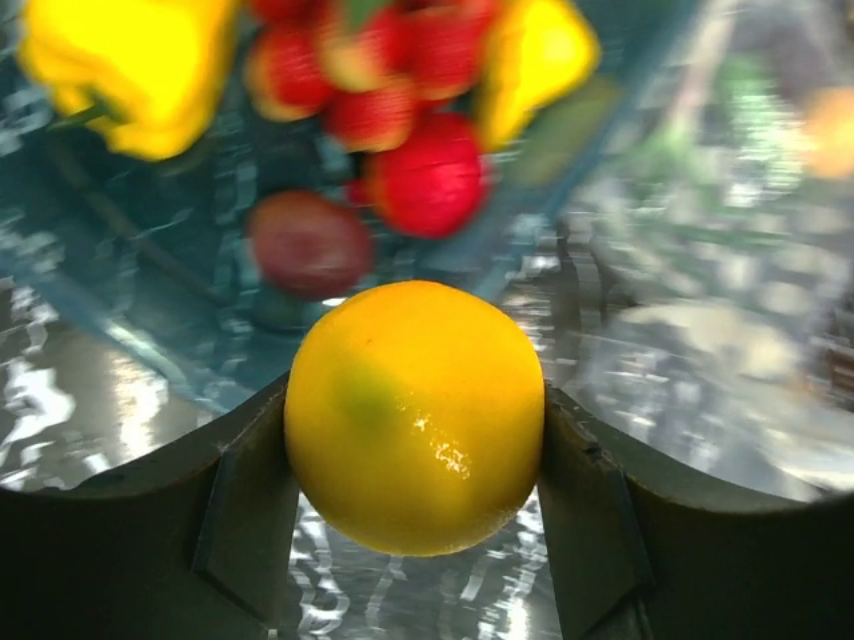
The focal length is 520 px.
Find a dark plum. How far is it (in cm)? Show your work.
Position in the image: (310, 243)
Edges: (250, 218), (366, 272)
Span in pixels = sqrt((366 - 250)^2 + (272 - 218)^2) = 128 px
True span: about 6.5 cm
Depth = focal length * true span / span in pixels = 520 * 6.5 / 128 = 26.4 cm
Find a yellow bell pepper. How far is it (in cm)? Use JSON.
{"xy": [134, 67], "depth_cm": 20.9}
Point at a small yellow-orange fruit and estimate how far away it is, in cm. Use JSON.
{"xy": [412, 414], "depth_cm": 10.2}
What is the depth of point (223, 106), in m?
0.281
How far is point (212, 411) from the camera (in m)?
0.300
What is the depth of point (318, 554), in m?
0.333
